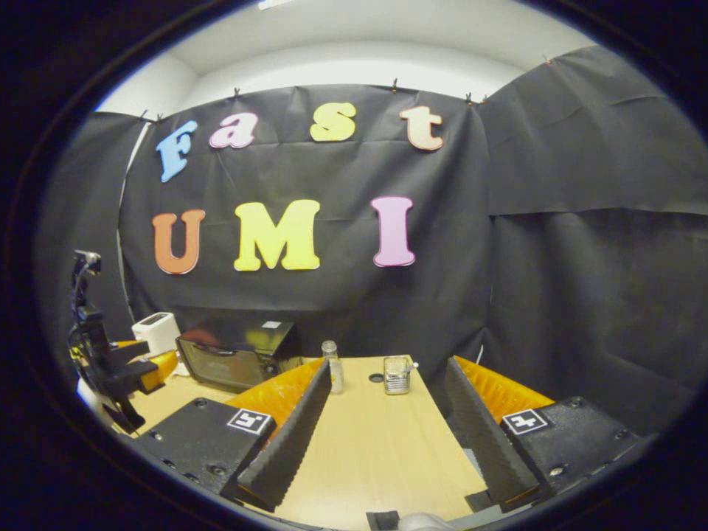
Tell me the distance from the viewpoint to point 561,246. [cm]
Approximately 52.4 cm.

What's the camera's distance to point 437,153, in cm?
87.7 cm or so.

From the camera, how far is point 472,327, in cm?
About 93.4 cm from the camera.

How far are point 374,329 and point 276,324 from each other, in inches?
Best guess: 16.0 in.

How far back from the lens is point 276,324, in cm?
Somewhere near 70.2 cm.

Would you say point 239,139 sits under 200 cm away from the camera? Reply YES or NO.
YES

